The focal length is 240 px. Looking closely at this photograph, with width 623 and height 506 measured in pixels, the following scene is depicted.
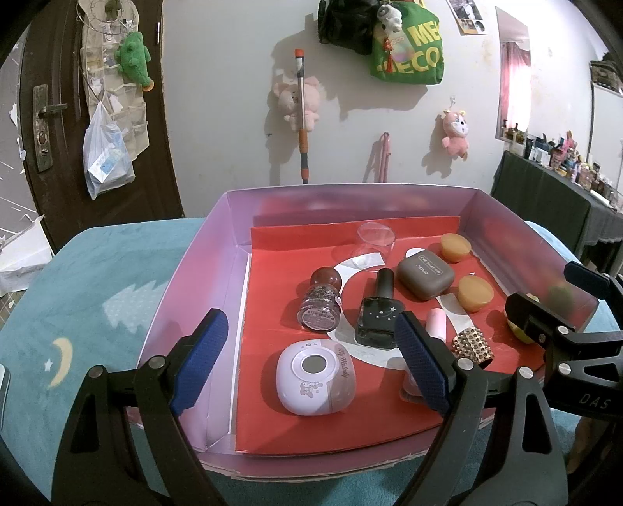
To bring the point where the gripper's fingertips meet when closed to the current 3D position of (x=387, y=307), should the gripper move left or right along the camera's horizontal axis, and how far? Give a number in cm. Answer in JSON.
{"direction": "right", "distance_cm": 5.7}

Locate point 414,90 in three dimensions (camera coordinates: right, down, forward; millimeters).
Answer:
(490, -731, 862)

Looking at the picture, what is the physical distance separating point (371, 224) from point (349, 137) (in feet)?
3.048

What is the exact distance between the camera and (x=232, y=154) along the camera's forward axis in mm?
1063

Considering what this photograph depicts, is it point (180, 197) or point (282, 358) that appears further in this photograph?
point (180, 197)

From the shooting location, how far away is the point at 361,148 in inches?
41.16

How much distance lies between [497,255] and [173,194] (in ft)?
4.361

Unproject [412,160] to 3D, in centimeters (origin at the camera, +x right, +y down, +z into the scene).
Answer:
(51.4, -43.5, 107.0)

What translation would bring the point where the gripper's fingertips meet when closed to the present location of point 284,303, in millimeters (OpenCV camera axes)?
(-21, 12, 69)

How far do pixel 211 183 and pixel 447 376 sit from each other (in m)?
1.278

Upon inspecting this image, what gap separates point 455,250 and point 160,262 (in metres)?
0.335

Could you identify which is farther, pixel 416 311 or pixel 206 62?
pixel 206 62

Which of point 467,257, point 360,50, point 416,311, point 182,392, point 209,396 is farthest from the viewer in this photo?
point 360,50

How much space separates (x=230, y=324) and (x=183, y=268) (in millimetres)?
65

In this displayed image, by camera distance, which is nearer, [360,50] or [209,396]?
[209,396]

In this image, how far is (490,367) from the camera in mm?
129

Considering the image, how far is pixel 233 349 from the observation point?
0.160 m

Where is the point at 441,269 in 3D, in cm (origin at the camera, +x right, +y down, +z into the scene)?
(12.4, 2.0, 20.1)

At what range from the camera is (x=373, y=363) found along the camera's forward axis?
0.491 ft

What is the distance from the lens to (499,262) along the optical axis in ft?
0.725

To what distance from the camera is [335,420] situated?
0.378 ft

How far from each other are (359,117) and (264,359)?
1080 millimetres

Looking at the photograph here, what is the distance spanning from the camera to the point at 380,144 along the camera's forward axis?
40.59 inches

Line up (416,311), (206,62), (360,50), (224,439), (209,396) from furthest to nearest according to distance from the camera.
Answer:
(206,62), (360,50), (416,311), (209,396), (224,439)

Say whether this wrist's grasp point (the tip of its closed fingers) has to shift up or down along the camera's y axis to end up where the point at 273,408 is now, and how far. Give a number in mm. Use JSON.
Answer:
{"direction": "down", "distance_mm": 64}

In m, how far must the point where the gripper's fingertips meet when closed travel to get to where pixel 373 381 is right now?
0.069

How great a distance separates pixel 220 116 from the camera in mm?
950
